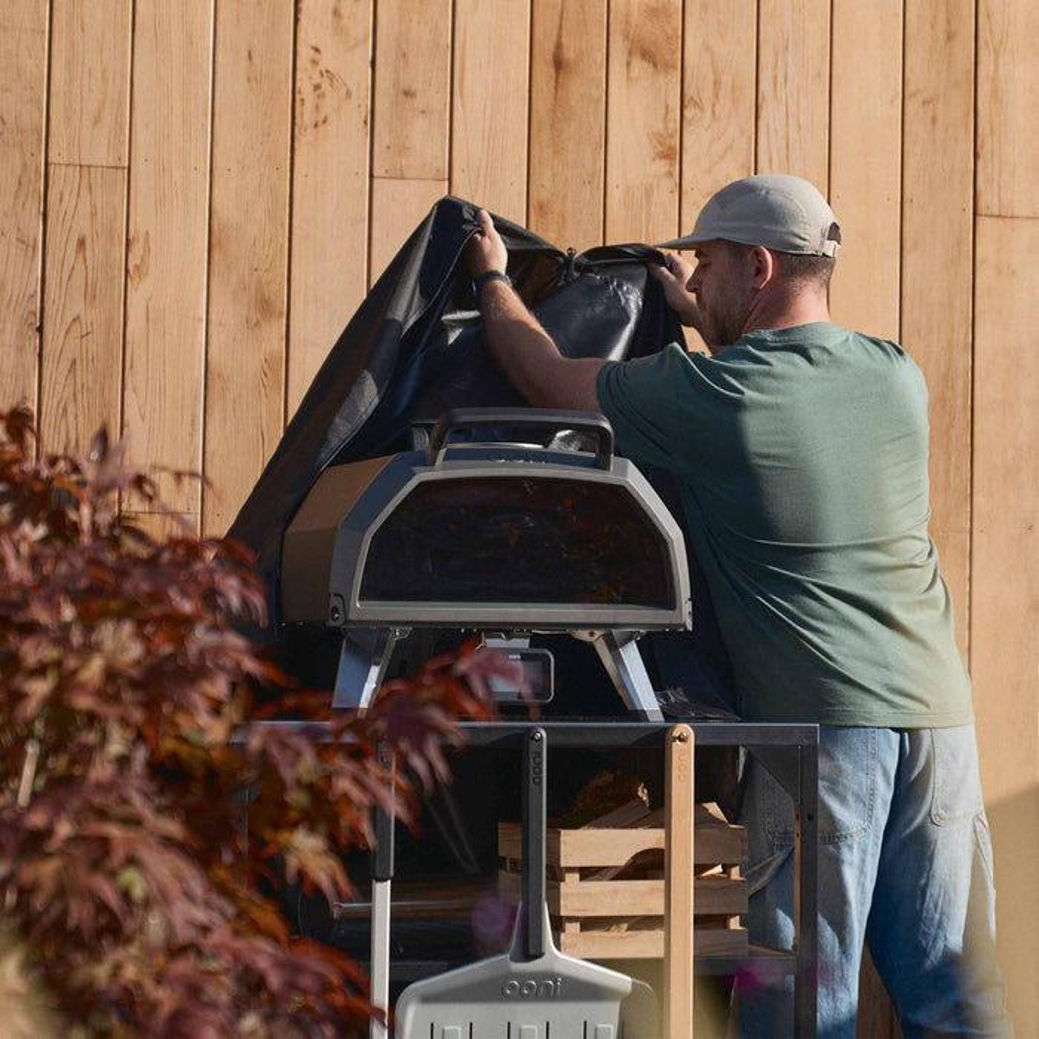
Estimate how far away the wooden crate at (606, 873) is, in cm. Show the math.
Edges: (498, 885), (746, 885)
True size ~ 38.8 cm
Size in the image = 746 - 498 = 248 px
Focal length ~ 3300 px
Distance = focal length * true size / size in the image = 3300 * 38.8 / 248 = 516.3 cm
